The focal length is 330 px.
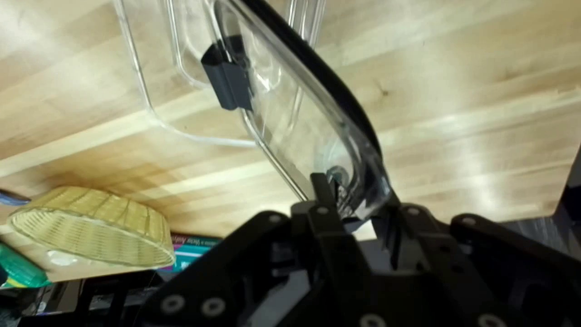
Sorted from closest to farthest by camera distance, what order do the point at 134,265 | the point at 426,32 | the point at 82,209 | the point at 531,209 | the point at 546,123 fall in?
the point at 426,32, the point at 546,123, the point at 82,209, the point at 531,209, the point at 134,265

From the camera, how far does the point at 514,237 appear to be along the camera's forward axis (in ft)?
0.367

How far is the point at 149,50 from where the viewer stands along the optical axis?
29.7 centimetres

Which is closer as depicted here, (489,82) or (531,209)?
(489,82)

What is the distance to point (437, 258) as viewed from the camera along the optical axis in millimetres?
94

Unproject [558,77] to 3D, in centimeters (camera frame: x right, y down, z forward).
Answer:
(24.9, -8.0, 31.0)

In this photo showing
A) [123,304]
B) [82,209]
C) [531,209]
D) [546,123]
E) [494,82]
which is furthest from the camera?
[123,304]

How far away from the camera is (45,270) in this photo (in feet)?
2.540

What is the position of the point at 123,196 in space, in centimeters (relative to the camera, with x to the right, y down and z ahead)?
(-25.5, 4.9, 50.7)

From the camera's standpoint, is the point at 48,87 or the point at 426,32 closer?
the point at 426,32

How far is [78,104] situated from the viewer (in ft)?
1.160

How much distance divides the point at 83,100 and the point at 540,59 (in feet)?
1.449

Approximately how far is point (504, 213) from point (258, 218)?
53.4cm

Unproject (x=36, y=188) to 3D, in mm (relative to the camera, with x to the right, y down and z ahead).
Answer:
(-376, 37, 493)

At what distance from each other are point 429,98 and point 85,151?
0.408 m

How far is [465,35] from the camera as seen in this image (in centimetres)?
27.8

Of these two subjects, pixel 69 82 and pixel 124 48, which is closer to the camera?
pixel 124 48

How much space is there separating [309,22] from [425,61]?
0.112 meters

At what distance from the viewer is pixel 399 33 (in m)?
0.279

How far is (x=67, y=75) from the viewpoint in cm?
32.2

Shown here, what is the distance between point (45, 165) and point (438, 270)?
1.679 ft

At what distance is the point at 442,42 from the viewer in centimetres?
28.4

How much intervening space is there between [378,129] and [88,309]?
7.442 ft
